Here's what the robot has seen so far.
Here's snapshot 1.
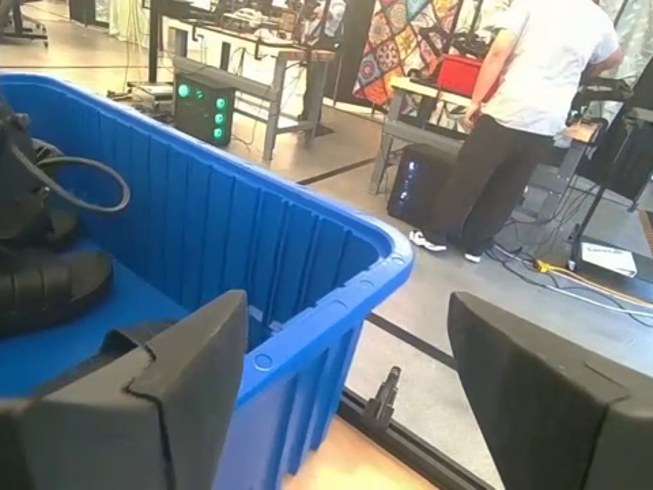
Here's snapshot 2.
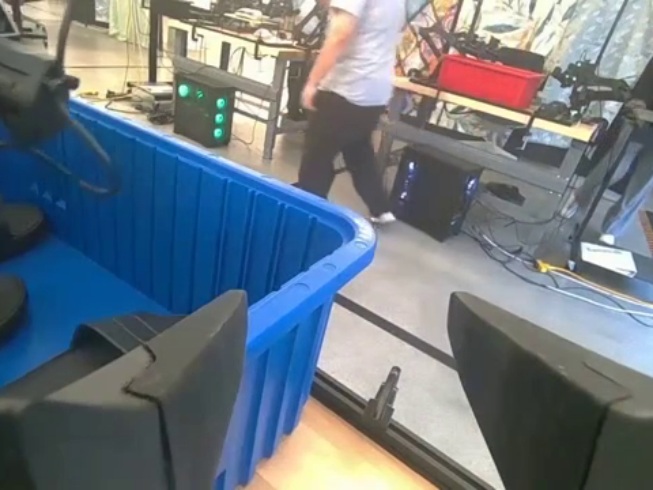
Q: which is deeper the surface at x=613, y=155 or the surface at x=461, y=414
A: the surface at x=613, y=155
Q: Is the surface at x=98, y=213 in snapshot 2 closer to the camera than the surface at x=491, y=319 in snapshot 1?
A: no
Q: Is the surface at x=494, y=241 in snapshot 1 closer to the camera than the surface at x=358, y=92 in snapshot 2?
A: no
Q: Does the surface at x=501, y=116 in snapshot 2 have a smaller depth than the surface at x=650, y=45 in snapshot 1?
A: yes
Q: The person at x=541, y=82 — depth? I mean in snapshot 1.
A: around 2.07 m
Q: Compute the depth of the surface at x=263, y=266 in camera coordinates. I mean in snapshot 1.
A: around 0.42 m
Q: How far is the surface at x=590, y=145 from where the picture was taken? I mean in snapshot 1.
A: around 2.54 m
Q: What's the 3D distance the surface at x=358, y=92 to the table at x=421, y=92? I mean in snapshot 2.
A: around 0.99 m
